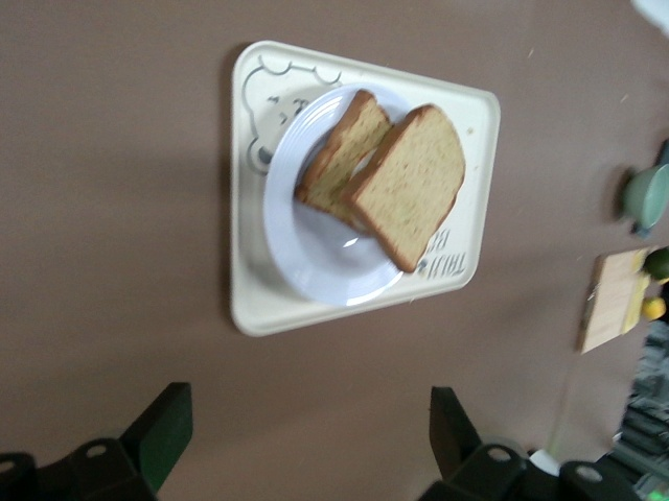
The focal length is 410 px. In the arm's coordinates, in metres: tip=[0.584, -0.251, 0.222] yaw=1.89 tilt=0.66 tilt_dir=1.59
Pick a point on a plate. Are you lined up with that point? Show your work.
Plate: pixel (336, 265)
Spot straight below the gripper: (165, 274)
Error right in the picture ≈ 0.177 m
Error up in the picture ≈ -0.027 m (measured parallel to the ground, though from here the point appears above the landing spot)
Picture right, in the arm's axes = (cos(yaw), sin(yaw)) = (cos(1.89), sin(1.89)) = (-0.314, 0.949)
Picture up, in the arm's axes = (-sin(yaw), cos(yaw)) = (-0.949, -0.314)
Move = error right · picture right + error up · picture up = 0.177 · (-0.314, 0.949) + (-0.027) · (-0.949, -0.314) = (-0.030, 0.176) m
New position = tip + move = (0.584, -0.251) + (-0.030, 0.176) = (0.554, -0.075) m
Length of the move = √((-0.030)² + 0.176²) = 0.179 m
Lined up (within 0.02 m)? 0.179 ≥ 0.02, so no
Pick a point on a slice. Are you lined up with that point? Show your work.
Slice: pixel (402, 195)
Spot straight below the gripper: (165, 274)
Error right in the picture ≈ 0.197 m
Error up in the picture ≈ 0.056 m
Picture right, in the arm's axes = (cos(yaw), sin(yaw)) = (cos(1.89), sin(1.89)) = (-0.314, 0.949)
Picture up, in the arm's axes = (-sin(yaw), cos(yaw)) = (-0.949, -0.314)
Move = error right · picture right + error up · picture up = 0.197 · (-0.314, 0.949) + 0.056 · (-0.949, -0.314) = (-0.115, 0.169) m
New position = tip + move = (0.584, -0.251) + (-0.115, 0.169) = (0.469, -0.082) m
Length of the move = √((-0.115)² + 0.169²) = 0.204 m
Lined up (within 0.02 m)? 0.204 ≥ 0.02, so no
